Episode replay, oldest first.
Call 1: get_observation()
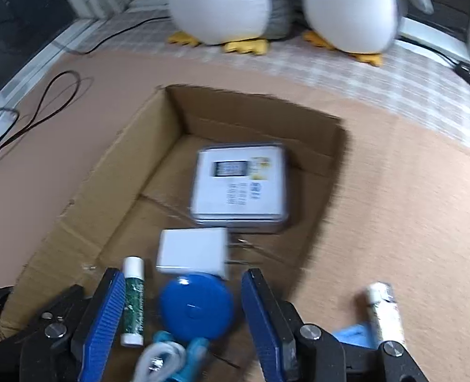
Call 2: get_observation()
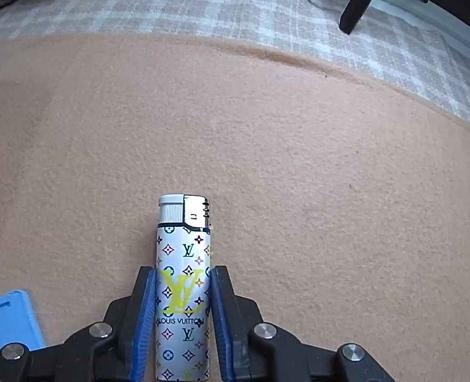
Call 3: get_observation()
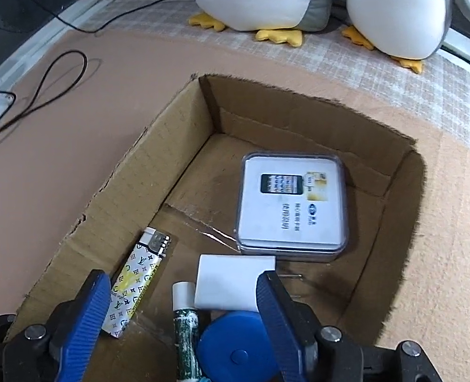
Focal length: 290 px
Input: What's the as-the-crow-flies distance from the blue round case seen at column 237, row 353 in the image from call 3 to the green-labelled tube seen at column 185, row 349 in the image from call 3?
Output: A string stretched from the blue round case seen at column 237, row 353 in the image from call 3 to the green-labelled tube seen at column 185, row 349 in the image from call 3 would measure 3.2cm.
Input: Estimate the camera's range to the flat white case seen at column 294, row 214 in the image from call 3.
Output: Seen from the camera, the flat white case seen at column 294, row 214 in the image from call 3 lies at a depth of 17.6cm.
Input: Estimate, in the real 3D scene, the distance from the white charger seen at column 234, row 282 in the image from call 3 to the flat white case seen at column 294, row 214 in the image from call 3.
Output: From the white charger seen at column 234, row 282 in the image from call 3 to the flat white case seen at column 294, row 214 in the image from call 3 it is 5.4cm.
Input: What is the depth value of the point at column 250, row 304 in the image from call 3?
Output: Along the camera's viewing axis, the point at column 250, row 304 in the image from call 3 is 15.9cm out.
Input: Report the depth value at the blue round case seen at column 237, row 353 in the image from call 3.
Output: The z-distance from the camera to the blue round case seen at column 237, row 353 in the image from call 3 is 14.6cm.
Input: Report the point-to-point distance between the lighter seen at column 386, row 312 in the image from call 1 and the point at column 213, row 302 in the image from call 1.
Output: The lighter seen at column 386, row 312 in the image from call 1 and the point at column 213, row 302 in the image from call 1 sit about 12.2cm from each other.
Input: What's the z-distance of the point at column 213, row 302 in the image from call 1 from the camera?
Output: By my estimate, the point at column 213, row 302 in the image from call 1 is 17.7cm from the camera.
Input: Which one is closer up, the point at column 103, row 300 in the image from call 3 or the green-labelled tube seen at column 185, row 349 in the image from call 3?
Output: When the point at column 103, row 300 in the image from call 3 and the green-labelled tube seen at column 185, row 349 in the image from call 3 are compared by distance to the camera, the closer is the point at column 103, row 300 in the image from call 3.
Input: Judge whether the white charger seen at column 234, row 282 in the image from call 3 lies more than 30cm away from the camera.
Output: no
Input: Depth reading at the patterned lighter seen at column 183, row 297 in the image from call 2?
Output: The z-distance from the camera to the patterned lighter seen at column 183, row 297 in the image from call 2 is 10.5cm.
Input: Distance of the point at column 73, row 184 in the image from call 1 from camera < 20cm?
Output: no
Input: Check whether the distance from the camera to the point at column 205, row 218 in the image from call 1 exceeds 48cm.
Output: no
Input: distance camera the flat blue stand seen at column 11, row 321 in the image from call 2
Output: The camera depth at the flat blue stand seen at column 11, row 321 in the image from call 2 is 10.6cm.
